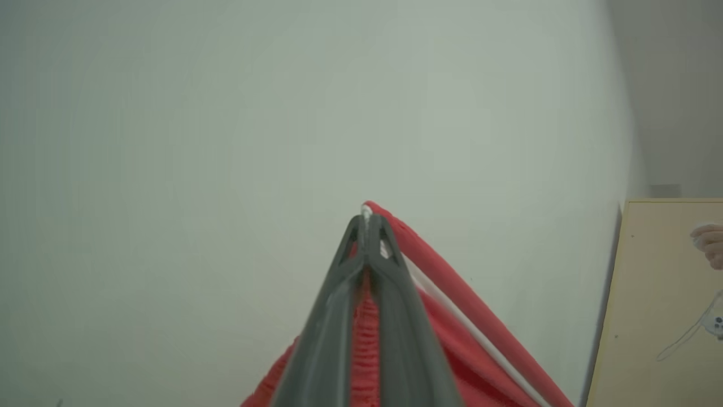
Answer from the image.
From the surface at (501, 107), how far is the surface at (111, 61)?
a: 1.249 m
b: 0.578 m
b
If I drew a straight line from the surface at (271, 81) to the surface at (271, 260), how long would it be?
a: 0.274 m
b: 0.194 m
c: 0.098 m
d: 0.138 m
b
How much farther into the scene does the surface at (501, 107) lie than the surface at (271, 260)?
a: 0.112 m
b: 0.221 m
b
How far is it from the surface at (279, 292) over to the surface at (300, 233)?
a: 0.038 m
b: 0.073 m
b
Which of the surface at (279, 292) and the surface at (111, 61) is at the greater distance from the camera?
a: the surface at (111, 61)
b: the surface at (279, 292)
b
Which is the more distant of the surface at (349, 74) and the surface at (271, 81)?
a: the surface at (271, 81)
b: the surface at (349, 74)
b
